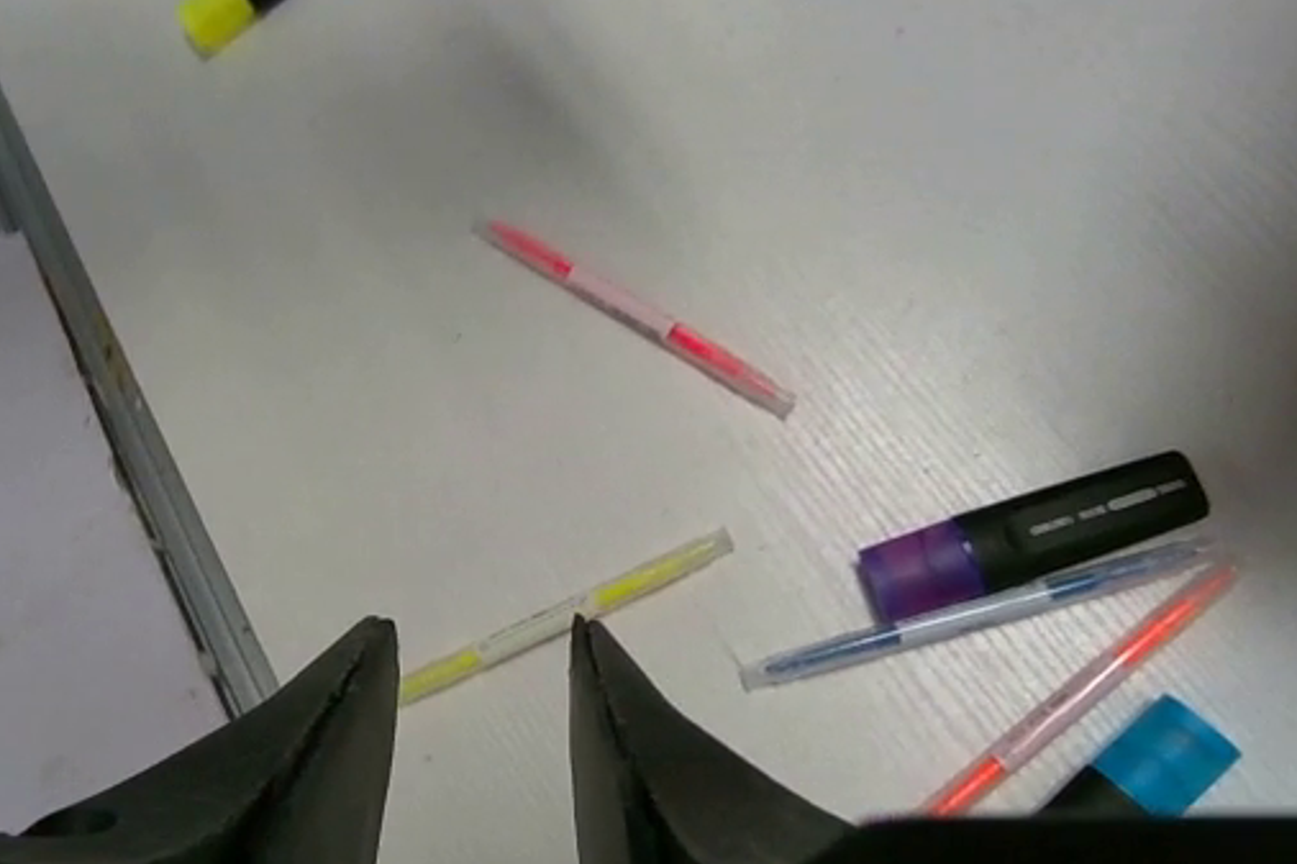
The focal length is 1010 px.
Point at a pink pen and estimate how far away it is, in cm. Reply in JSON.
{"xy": [513, 242], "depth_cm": 41.2}
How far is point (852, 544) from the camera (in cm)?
34.9
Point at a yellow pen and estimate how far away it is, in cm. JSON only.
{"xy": [695, 555], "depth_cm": 36.0}
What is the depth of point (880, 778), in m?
0.329
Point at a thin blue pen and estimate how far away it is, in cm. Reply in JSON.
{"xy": [1129, 570], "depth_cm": 31.5}
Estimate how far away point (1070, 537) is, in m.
0.316
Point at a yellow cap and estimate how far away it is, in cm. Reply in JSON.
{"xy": [219, 11], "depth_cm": 47.4}
